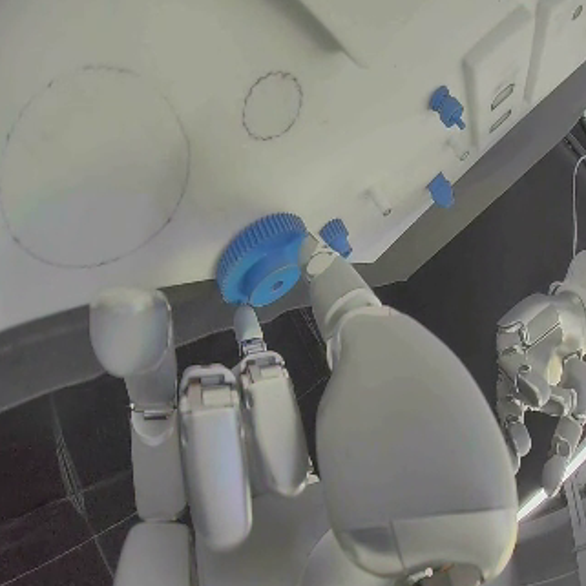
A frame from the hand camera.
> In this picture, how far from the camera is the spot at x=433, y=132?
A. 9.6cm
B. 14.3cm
B.
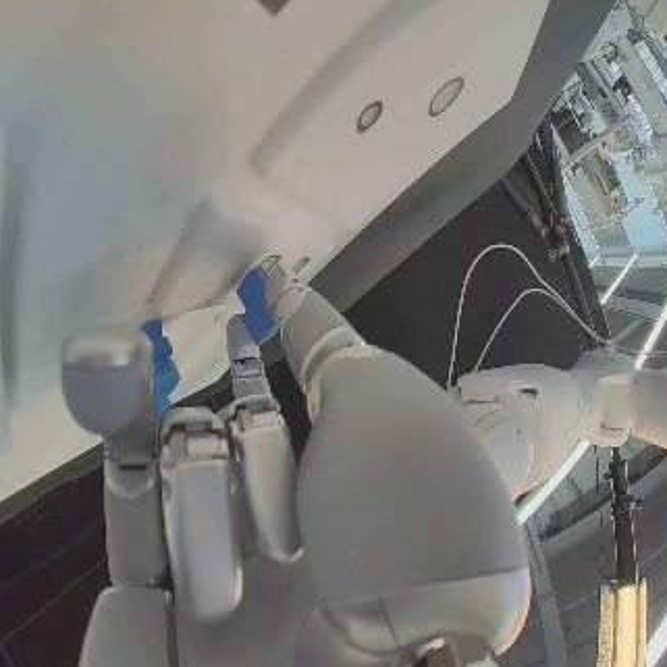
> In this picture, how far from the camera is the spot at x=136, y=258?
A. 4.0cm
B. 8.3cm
B.
